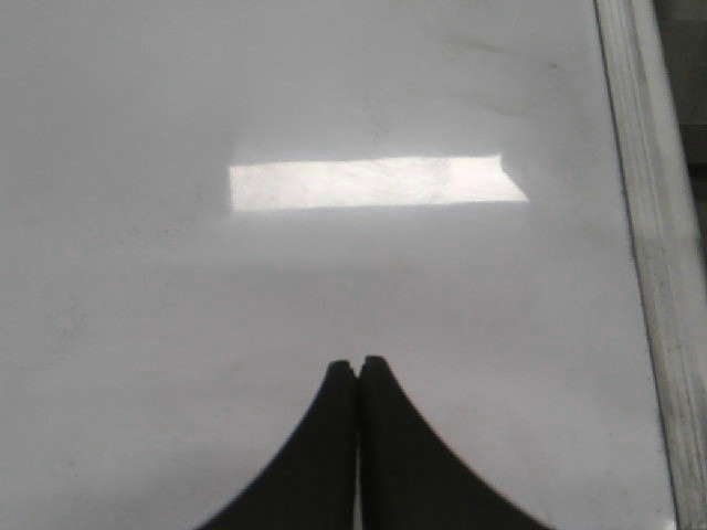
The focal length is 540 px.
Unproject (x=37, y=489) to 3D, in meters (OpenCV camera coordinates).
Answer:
(-0.092, 0.067, 0.156)

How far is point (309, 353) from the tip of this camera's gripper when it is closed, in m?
0.047

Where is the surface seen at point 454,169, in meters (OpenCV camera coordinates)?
(0.031, -0.027, 0.175)

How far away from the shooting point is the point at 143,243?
0.561 feet

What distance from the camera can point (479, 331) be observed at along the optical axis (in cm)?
16.2

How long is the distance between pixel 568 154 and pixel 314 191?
0.272ft

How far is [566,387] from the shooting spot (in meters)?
0.156

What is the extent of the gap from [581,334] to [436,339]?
0.042 meters

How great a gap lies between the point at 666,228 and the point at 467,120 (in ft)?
0.227

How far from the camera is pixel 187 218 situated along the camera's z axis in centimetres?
17.3

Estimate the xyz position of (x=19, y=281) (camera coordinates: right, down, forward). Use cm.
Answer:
(-10.5, 0.9, 16.9)

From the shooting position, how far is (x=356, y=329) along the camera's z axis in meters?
0.163

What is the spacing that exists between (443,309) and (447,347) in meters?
0.011

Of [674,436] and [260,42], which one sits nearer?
[674,436]

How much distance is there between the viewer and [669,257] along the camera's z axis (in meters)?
0.164

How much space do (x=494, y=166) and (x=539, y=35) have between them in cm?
5.1

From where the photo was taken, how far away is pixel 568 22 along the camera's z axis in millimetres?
188

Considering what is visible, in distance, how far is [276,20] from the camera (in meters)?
0.190

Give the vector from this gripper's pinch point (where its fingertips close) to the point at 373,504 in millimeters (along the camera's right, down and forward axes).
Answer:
(2, 4, -39)

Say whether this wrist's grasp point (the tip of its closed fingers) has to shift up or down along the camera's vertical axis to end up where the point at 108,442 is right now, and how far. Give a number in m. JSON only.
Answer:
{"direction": "down", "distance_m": 0.023}

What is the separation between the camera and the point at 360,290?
0.166 m

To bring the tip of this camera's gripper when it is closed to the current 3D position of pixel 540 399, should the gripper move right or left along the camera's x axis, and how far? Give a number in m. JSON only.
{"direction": "right", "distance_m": 0.052}

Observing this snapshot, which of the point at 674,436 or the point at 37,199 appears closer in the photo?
the point at 674,436

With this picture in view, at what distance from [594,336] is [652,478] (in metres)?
0.040

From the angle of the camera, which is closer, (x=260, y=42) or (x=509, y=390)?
(x=509, y=390)
